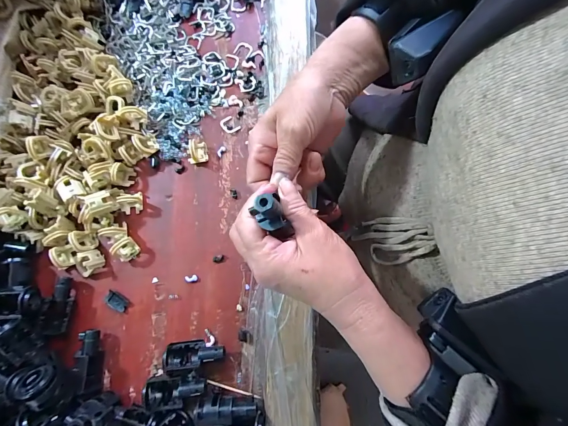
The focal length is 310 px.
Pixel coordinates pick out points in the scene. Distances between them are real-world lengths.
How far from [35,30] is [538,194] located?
489mm

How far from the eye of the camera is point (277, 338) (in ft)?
0.906

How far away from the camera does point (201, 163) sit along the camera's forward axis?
32.8 centimetres

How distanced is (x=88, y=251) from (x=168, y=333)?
115 millimetres

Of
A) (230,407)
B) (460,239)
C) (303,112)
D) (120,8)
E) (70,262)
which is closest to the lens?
(460,239)

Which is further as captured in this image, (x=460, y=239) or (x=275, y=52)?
(x=275, y=52)

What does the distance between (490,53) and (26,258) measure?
0.405 m

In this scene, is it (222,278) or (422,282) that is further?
(222,278)

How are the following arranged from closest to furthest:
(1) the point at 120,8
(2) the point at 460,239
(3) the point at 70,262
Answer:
(2) the point at 460,239
(3) the point at 70,262
(1) the point at 120,8

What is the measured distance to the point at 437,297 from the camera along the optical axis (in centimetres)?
22.5

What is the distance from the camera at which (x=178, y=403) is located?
269mm

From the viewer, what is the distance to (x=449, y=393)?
191 millimetres

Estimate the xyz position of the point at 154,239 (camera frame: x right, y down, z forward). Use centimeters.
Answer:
(-13.4, 2.7, 31.7)

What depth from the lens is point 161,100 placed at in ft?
1.082

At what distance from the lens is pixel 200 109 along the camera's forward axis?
33.8 centimetres

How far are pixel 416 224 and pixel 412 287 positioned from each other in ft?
0.202

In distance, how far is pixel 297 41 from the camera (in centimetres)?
33.8

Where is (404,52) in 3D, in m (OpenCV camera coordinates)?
(0.091, -0.122, 0.233)

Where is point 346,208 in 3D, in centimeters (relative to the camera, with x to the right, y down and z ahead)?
(8.1, -0.6, 39.8)

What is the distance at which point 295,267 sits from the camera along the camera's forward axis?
20.0 centimetres

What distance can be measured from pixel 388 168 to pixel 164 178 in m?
0.234

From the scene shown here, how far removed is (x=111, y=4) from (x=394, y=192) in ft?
1.242

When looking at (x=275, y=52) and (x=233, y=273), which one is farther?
(x=275, y=52)
